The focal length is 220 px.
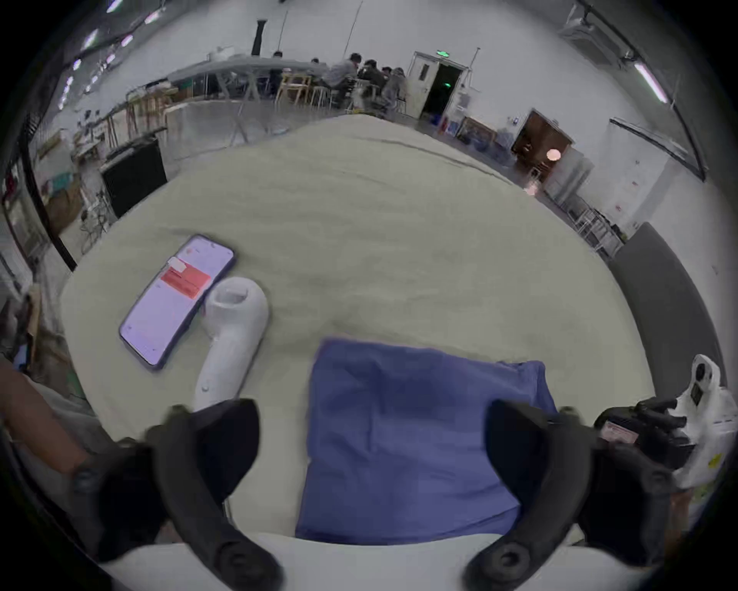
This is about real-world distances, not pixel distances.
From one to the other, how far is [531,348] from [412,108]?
7132 mm

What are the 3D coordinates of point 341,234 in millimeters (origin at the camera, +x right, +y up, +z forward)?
(-38, 85, 295)

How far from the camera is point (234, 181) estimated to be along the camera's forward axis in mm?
319

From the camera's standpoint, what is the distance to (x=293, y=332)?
0.657 feet

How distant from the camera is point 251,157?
0.380 m

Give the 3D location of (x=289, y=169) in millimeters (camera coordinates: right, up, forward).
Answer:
(-162, 256, 375)

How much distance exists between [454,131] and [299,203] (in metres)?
6.611

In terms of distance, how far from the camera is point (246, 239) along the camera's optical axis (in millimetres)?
249

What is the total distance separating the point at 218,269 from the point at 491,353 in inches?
13.32

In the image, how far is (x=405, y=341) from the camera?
0.747 feet

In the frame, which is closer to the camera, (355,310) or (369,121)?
(355,310)

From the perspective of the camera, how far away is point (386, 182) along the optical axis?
426 mm

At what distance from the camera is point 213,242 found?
0.736 ft

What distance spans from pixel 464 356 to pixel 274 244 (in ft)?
0.879

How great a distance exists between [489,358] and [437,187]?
1.392ft

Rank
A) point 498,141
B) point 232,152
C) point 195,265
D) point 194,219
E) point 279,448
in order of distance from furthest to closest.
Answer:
1. point 498,141
2. point 232,152
3. point 194,219
4. point 195,265
5. point 279,448

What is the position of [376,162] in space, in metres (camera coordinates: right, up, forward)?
(0.019, 0.337, 0.485)

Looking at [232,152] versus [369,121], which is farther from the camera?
[369,121]

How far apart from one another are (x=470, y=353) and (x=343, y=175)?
39.3 centimetres

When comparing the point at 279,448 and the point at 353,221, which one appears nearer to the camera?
the point at 279,448

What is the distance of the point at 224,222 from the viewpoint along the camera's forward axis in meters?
0.257

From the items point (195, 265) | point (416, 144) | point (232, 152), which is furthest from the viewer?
point (416, 144)

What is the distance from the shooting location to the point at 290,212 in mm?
298
